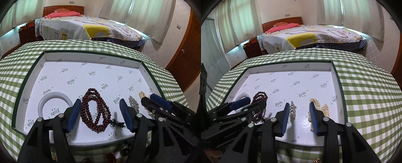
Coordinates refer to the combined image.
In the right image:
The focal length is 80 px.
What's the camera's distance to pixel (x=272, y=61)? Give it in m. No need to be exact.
0.33 m
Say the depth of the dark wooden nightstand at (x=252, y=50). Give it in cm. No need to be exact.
162 cm
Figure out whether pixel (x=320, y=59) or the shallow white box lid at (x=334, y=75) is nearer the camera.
the shallow white box lid at (x=334, y=75)
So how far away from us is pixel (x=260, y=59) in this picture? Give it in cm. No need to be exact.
38 cm
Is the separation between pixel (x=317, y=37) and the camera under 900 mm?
yes
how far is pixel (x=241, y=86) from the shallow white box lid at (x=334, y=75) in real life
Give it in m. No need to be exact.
0.32 m
